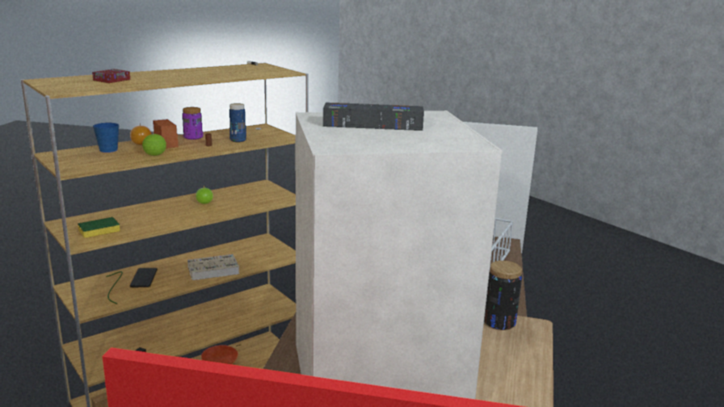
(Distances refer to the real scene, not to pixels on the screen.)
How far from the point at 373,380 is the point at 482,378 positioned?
1.025 ft

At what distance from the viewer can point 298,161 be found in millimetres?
1286

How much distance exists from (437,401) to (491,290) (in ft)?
2.83

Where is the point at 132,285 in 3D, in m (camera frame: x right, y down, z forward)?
(-0.813, 0.290, 2.339)

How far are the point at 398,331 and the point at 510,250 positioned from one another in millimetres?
949

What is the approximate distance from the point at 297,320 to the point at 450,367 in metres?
0.37

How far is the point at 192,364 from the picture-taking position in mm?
783

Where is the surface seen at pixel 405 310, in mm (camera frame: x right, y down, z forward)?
(76, 188, 1164)

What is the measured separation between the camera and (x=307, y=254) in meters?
1.18

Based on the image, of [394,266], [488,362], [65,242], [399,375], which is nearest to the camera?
[394,266]

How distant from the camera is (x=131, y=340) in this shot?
8.078 feet

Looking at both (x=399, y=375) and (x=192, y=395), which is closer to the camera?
(x=192, y=395)

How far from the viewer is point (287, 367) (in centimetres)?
142.1

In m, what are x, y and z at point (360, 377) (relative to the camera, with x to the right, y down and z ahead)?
(-0.002, 0.315, 1.195)

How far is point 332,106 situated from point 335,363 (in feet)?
1.52

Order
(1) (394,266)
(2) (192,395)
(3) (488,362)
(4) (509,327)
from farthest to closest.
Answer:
1. (4) (509,327)
2. (3) (488,362)
3. (1) (394,266)
4. (2) (192,395)

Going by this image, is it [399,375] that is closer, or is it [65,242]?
[399,375]

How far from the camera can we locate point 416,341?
119.0 centimetres

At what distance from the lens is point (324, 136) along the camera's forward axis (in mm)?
1143

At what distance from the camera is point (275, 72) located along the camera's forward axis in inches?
93.44

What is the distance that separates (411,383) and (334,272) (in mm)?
280

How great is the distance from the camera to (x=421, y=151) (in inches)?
42.33

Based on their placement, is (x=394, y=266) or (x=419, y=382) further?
(x=419, y=382)
